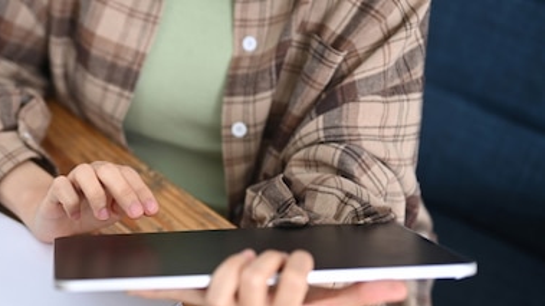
Find the difference in distance from the camera, the spot at pixel <373, 13> versus the digital tablet at <225, 243>. [mm] Number only.

156

Find the depth of the spot at pixel <134, 91>. [mm] Number only.

1103

I'd like the distance from the camera to the spot at pixel <53, 94>. [mm] Number only.

1163

How far would I have to move to get from the digital tablet at <225, 243> to the spot at pixel <53, 94> in a straight line in mm? Number only.

372

how far away is the spot at pixel <423, 266> from the camera in this shot
[mm] Number only.

767

The spot at pixel <423, 266> to the spot at pixel <373, 13>, how far in mm? Number only.

278

